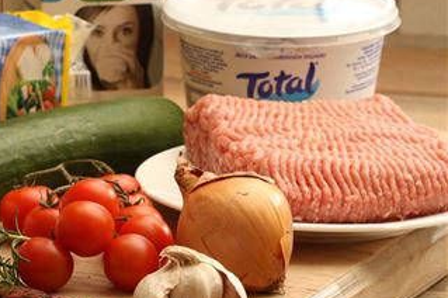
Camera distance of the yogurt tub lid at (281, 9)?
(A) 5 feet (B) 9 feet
(A) 5 feet
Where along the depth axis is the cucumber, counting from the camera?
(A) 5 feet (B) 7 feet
(A) 5 feet
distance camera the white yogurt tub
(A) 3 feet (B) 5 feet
(B) 5 feet
